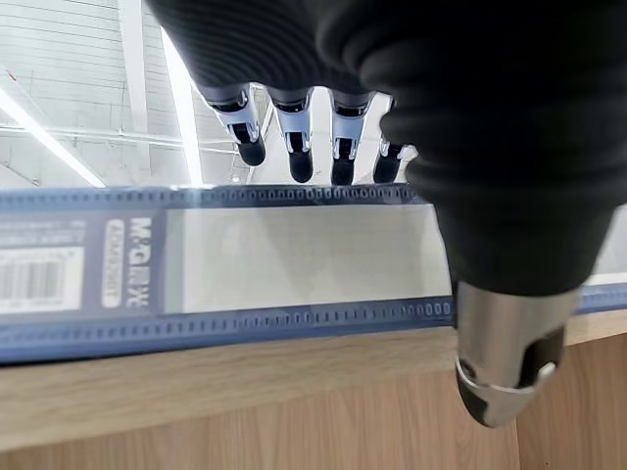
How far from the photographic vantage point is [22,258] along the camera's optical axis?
0.098m

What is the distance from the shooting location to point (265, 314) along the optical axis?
4.15 inches

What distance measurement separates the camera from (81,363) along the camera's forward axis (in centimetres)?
8.8

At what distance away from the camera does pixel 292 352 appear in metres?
0.102

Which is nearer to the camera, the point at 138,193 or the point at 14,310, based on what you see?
the point at 14,310

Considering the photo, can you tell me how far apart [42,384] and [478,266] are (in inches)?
4.57

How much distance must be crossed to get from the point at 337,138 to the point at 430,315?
3.41 inches

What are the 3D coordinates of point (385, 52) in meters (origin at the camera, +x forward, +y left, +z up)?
(0.055, -0.012, 0.035)

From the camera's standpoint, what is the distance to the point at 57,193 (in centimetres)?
10.9

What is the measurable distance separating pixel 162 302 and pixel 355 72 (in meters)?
0.087

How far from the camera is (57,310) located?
0.093 metres

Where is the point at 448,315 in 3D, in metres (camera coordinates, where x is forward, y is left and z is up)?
(0.121, -0.050, -0.025)

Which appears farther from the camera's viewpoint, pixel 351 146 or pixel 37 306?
pixel 351 146

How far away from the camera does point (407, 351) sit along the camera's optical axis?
0.369ft

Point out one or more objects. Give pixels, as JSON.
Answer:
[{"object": "blue folder", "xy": [244, 258]}]

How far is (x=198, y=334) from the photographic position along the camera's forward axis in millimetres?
98

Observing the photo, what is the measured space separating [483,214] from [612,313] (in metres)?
0.151
